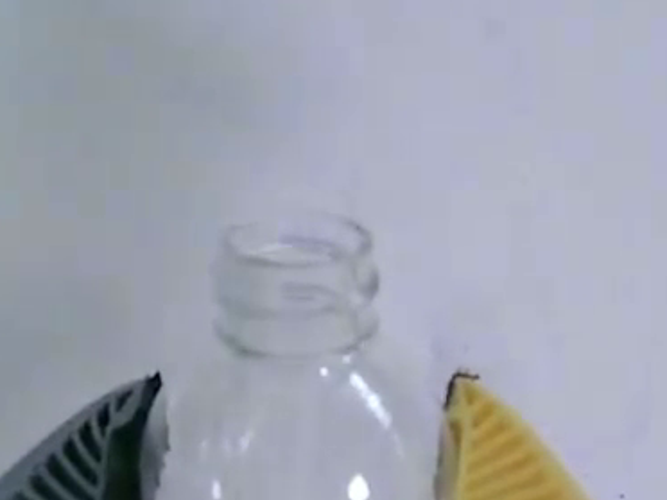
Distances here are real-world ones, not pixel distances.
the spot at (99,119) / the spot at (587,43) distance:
6.3 inches
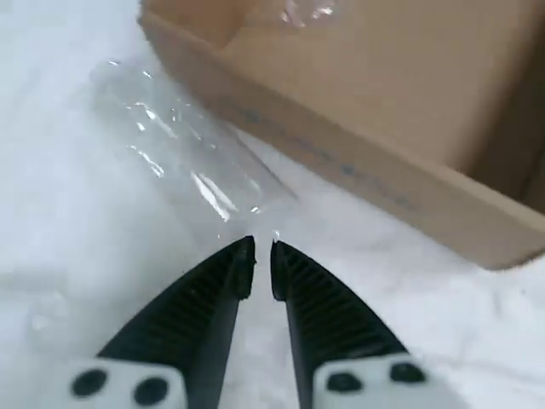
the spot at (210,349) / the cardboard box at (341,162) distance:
3.1 inches
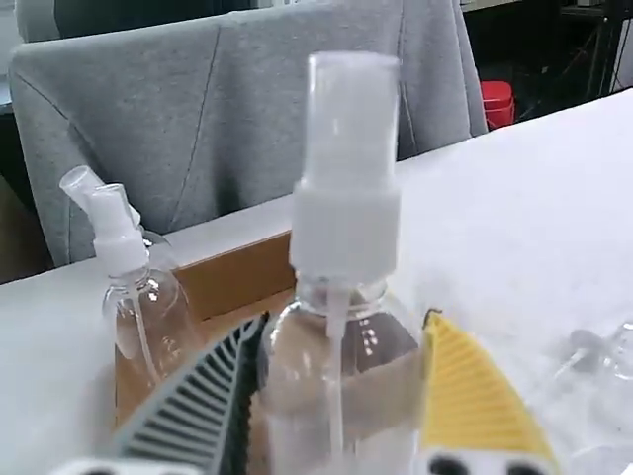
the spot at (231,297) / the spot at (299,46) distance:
9.9 inches
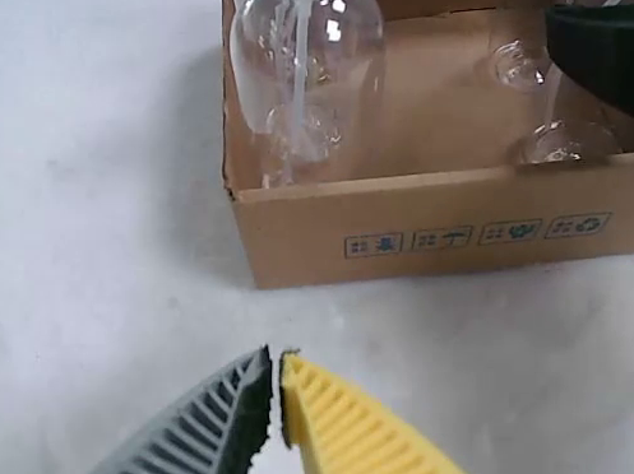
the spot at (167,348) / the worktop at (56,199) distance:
3.5 inches
